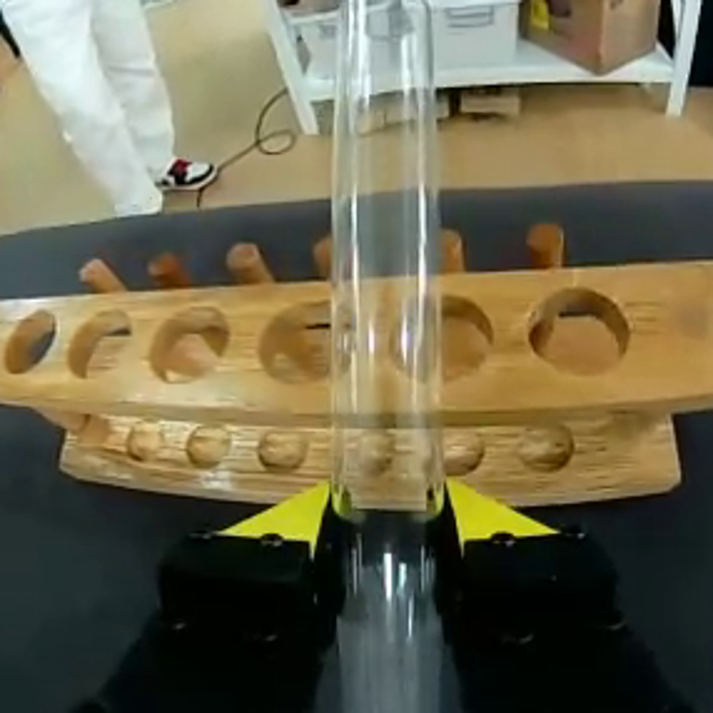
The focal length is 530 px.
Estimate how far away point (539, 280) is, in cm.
11.6
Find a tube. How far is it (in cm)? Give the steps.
Pixel: (382, 153)
Edge pixels: (332, 422), (440, 422)
Apparent span = 440 - 332 = 108 px
True span ≈ 2.0 cm
Distance = focal length × true span / apparent span = 530 × 2.0 / 108 = 9.8 cm
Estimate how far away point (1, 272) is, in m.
0.278
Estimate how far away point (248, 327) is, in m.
0.120
